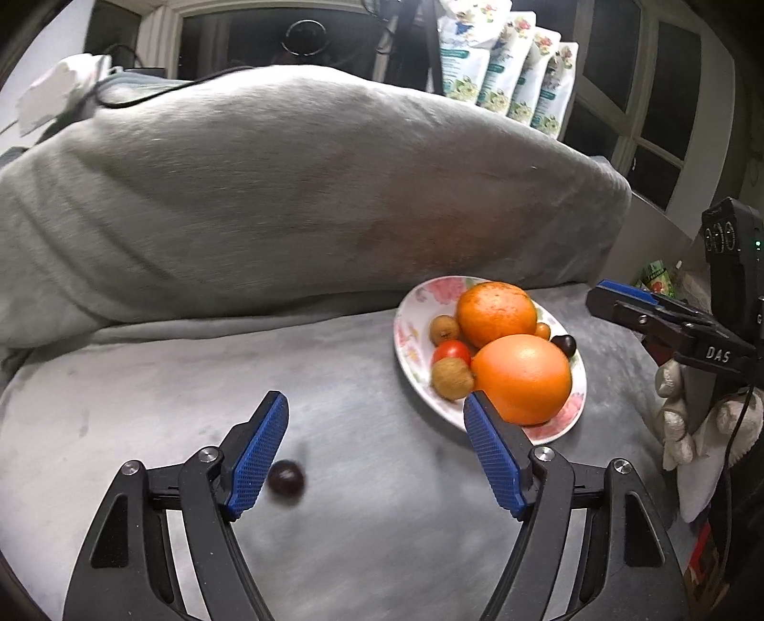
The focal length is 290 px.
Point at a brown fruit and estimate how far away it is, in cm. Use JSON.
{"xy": [452, 380], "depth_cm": 17.9}
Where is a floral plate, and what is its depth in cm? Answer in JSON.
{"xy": [433, 298], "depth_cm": 26.2}
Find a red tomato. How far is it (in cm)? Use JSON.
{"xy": [449, 347], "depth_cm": 21.3}
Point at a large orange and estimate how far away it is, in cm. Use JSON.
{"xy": [524, 374], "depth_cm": 16.4}
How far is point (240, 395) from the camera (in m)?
0.19
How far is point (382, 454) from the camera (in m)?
0.17
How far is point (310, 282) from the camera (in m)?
0.22
